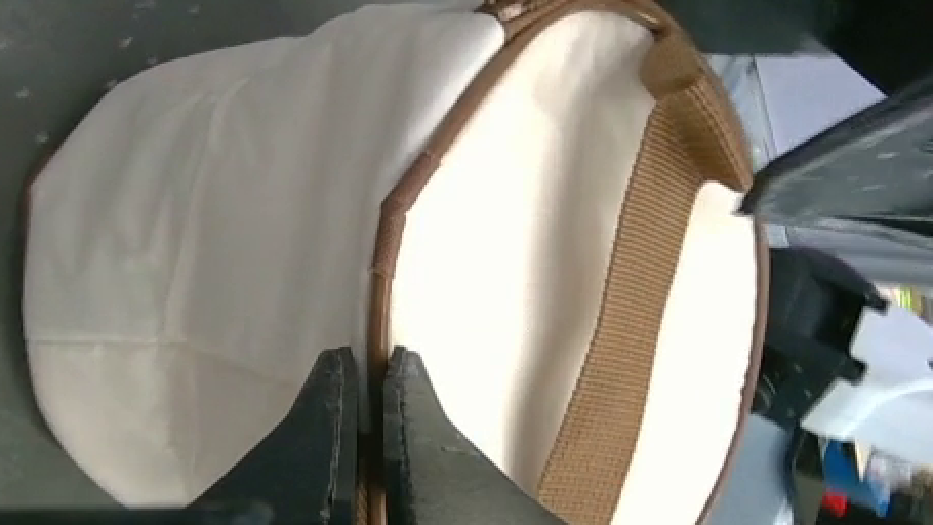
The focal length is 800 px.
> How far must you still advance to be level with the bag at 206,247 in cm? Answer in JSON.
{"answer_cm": 4.0}
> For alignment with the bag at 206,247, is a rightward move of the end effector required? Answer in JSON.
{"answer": false}
